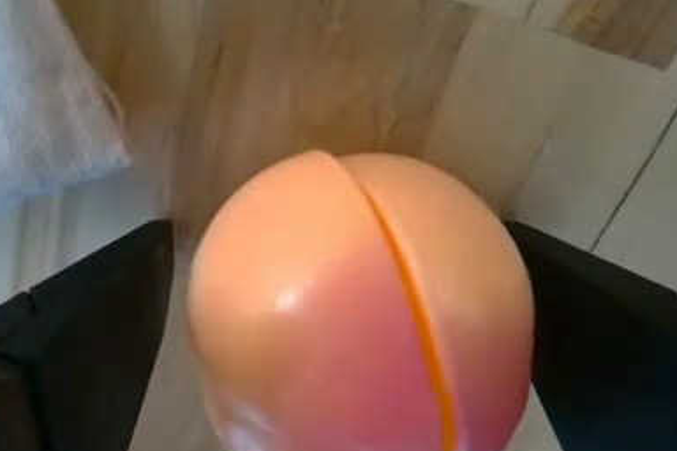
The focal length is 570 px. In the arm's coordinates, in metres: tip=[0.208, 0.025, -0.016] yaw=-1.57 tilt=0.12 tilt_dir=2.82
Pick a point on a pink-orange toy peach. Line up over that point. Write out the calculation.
Pink-orange toy peach: pixel (362, 296)
Spot straight below the gripper: (346, 253)
Offset right in the image: about 0.001 m
Offset up in the image: about 0.015 m (measured in the arm's xy plane; from this camera angle, the point appears below the landing spot)
Image right, in the arm's axes = (cos(yaw), sin(yaw)) = (cos(-1.57), sin(-1.57)) = (0.001, -1.000)
Image up, in the arm's axes = (-sin(yaw), cos(yaw)) = (1.000, 0.001)
Move = offset right * image right + offset up * image up = 0.001 * (0.001, -1.000) + 0.015 * (1.000, 0.001) = (0.015, -0.001) m
Target = tip + move = (0.208, 0.025) + (0.015, -0.001) = (0.223, 0.024) m
Length of the move = sqrt(0.015^2 + (-0.001)^2) = 0.015 m
Already lined up (within 0.02 m)? 0.015 < 0.02, so yes
